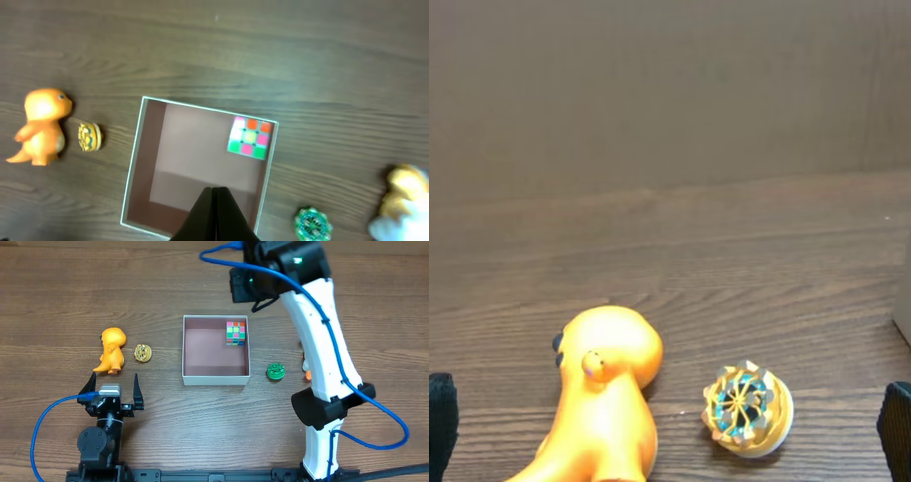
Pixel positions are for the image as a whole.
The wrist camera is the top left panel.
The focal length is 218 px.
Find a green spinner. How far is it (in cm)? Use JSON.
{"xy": [312, 223], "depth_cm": 33.1}
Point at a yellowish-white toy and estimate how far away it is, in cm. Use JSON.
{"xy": [402, 197], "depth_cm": 30.2}
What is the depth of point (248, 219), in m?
0.37
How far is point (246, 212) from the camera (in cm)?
37.4
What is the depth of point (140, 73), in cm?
40.9
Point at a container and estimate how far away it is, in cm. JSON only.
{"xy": [134, 175], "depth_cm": 32.3}
